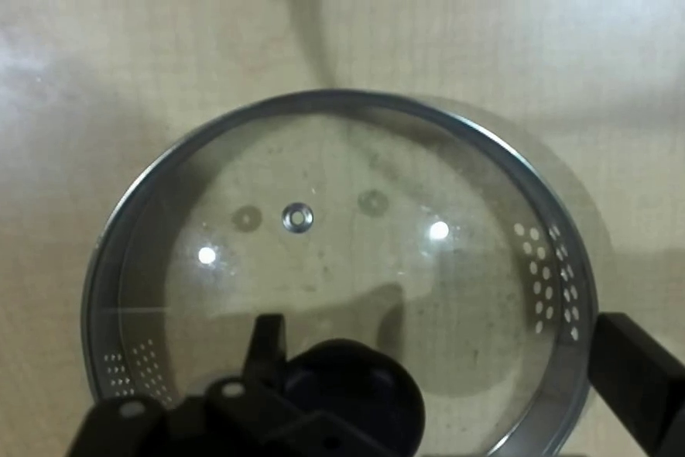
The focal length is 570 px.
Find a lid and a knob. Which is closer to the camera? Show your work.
Lid: pixel (333, 264), depth ≈ 24.9 cm
Knob: pixel (364, 387), depth ≈ 18.0 cm
Depths: 18.0 < 24.9
Answer: knob
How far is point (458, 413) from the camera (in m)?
0.272
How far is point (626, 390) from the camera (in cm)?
14.2
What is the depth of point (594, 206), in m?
0.242
